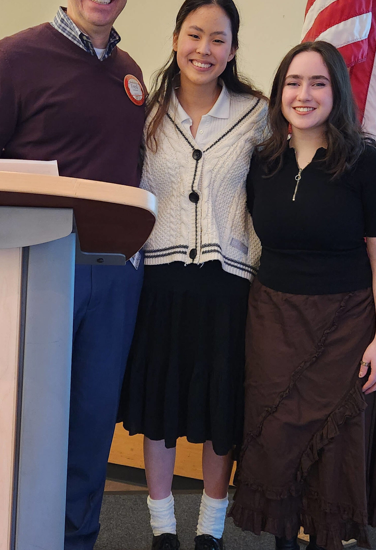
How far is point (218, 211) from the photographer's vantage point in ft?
5.09

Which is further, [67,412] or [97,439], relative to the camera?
[97,439]

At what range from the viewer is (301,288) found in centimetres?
147

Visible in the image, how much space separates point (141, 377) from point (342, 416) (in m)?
0.55

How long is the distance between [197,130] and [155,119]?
0.12 m

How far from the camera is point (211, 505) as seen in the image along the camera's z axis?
1.67 m

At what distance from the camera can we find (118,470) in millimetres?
2620

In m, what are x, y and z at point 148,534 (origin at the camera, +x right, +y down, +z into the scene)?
(-0.14, 0.90, 1.99)

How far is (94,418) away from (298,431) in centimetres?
53

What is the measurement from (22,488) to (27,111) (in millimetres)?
947

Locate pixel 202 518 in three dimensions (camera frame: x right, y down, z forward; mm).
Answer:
(42, 717, 1688)

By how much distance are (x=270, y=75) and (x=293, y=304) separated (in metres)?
1.67

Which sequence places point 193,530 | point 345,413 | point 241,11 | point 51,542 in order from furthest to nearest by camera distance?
1. point 241,11
2. point 193,530
3. point 345,413
4. point 51,542

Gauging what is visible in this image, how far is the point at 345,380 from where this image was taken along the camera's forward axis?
4.77 feet

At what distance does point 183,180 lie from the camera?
1541 millimetres

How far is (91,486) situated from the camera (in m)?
1.53

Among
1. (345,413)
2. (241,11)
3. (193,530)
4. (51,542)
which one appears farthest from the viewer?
(241,11)

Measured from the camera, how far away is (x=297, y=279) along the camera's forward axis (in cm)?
148

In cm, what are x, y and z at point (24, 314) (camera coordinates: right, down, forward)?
(-20, 5, 70)

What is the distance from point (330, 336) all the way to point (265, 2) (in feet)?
6.42

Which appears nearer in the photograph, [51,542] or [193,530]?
[51,542]

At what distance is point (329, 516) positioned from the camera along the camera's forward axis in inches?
56.3

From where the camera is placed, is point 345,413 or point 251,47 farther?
point 251,47
